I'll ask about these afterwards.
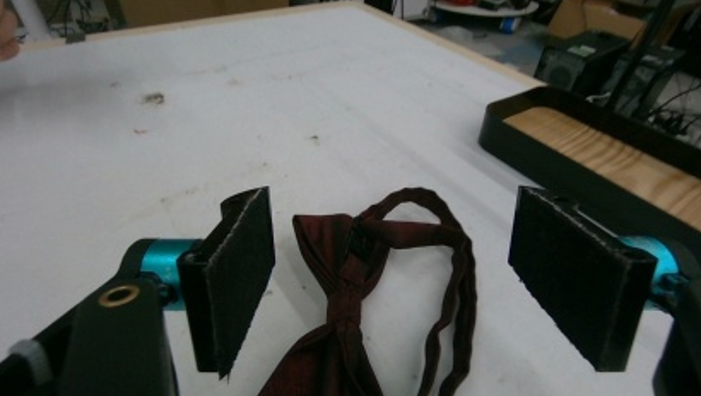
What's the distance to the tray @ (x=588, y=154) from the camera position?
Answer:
Around 0.281 metres.
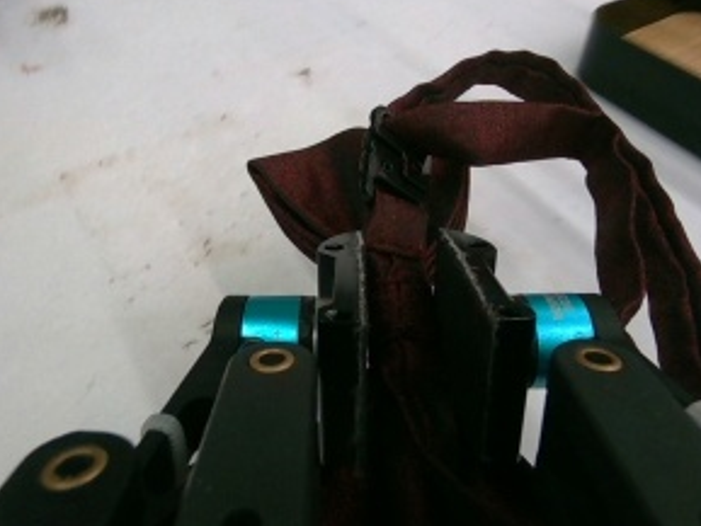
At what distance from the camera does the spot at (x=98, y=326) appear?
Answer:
Close to 0.166 metres.
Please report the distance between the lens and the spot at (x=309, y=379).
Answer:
Roughly 0.065 metres.
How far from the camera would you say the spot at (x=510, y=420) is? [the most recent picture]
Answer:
The camera is 0.079 metres from the spot at (x=510, y=420).
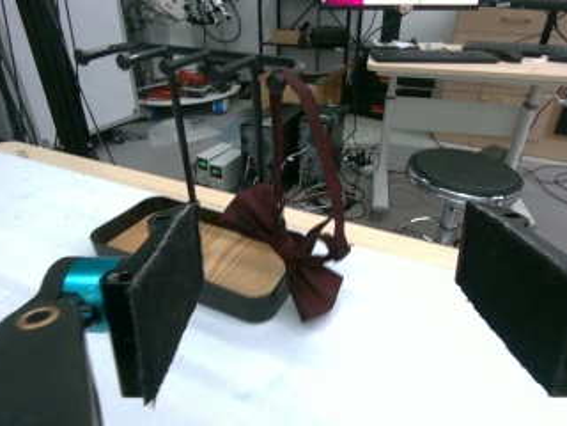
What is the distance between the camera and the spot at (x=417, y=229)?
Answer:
Its depth is about 1.535 metres.
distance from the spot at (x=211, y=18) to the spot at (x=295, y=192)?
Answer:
roughly 1.827 metres
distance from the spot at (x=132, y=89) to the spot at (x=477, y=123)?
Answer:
Best guess: 2.004 metres.
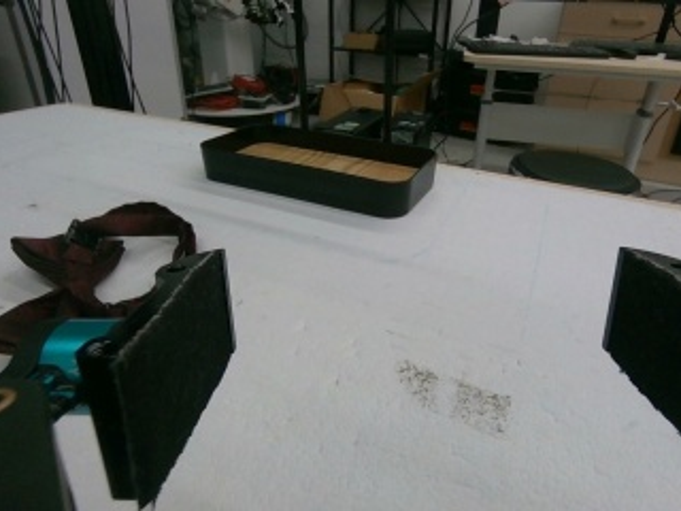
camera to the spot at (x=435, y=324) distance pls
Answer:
The camera is 0.245 metres from the spot at (x=435, y=324).
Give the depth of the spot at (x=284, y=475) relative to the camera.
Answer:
Looks like 0.169 metres.
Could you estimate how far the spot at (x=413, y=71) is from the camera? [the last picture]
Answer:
3.105 metres.
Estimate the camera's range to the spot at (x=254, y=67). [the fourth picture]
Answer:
Somewhere near 3.396 metres.
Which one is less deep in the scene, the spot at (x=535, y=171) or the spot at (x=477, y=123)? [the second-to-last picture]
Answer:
It's the spot at (x=477, y=123).
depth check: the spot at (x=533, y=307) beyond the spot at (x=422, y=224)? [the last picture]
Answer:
No.
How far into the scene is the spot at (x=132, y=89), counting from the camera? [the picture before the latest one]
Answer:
Roughly 2.438 metres.
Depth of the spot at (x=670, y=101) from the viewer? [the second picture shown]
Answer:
Its depth is about 0.219 metres.
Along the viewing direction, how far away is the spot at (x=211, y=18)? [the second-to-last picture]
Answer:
2.912 metres from the camera.
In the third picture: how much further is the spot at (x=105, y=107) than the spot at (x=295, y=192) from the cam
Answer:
Looks like 0.399 metres.
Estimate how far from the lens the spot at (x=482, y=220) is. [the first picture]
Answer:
Looks like 0.236 metres.
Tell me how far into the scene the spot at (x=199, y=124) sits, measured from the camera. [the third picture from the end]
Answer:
The spot at (x=199, y=124) sits about 0.231 metres away.
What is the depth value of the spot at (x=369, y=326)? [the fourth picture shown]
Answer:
The spot at (x=369, y=326) sits about 0.243 metres away.
